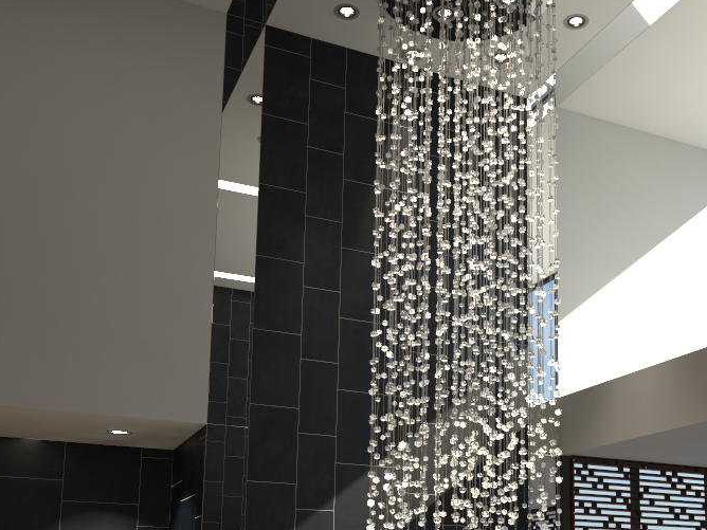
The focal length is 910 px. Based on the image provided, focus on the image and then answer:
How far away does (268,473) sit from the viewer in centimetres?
644

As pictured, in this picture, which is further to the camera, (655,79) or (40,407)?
(655,79)

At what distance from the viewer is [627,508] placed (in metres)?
7.37

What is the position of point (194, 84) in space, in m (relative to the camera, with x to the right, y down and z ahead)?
(-1.15, -1.27, 7.22)

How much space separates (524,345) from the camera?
24.8 ft

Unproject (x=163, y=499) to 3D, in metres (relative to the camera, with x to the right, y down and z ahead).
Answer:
(-1.56, 1.90, 7.37)

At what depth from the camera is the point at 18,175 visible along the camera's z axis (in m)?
6.52

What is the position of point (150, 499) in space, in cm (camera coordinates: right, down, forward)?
(-166, 189, 734)

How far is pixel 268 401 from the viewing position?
6618mm

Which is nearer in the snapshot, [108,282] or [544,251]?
[108,282]

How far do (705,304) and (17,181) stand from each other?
5.90m

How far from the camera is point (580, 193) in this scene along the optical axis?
8.27m

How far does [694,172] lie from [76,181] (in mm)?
5601

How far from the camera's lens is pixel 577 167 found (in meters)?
8.35

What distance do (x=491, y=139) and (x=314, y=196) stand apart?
4.82ft

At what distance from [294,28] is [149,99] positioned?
1.32 meters

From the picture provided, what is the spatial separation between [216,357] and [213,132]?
66.2 inches

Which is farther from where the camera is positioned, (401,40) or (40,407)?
(401,40)

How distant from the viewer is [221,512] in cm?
623

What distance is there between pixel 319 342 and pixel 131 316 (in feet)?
4.42

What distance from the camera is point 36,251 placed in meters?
6.40

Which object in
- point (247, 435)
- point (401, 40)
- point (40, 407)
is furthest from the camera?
point (401, 40)

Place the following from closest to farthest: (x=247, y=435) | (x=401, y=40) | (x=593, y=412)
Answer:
(x=247, y=435) < (x=593, y=412) < (x=401, y=40)
